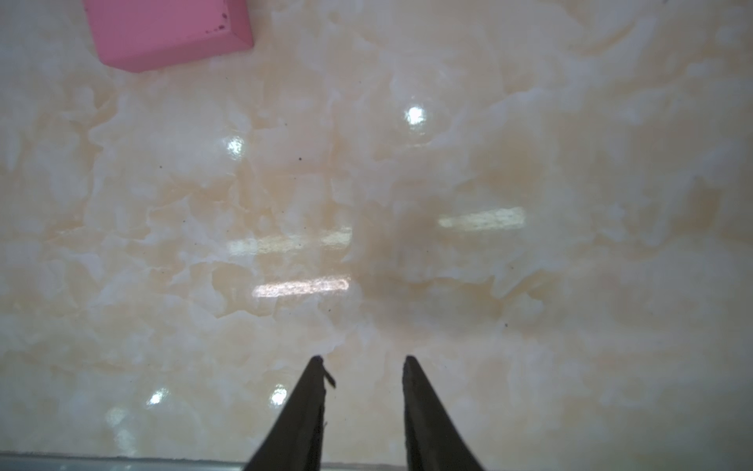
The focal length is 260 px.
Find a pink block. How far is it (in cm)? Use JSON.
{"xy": [147, 35], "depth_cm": 10.5}
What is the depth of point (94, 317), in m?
0.155
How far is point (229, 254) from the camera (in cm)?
13.5
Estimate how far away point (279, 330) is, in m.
0.140
